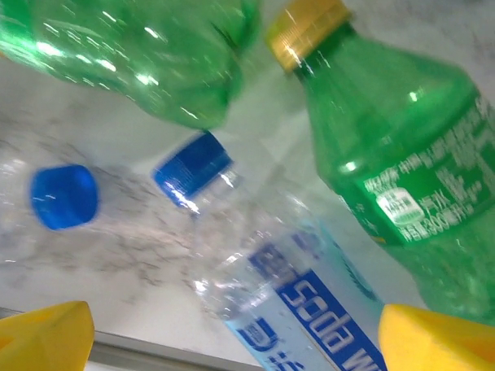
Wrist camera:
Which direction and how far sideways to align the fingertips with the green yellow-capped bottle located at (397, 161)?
Roughly 5 centimetres right for the green yellow-capped bottle located at (397, 161).

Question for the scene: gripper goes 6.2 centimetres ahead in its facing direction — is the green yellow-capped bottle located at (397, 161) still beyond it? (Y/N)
N

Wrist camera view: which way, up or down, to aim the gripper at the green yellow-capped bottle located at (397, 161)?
In the picture, up.

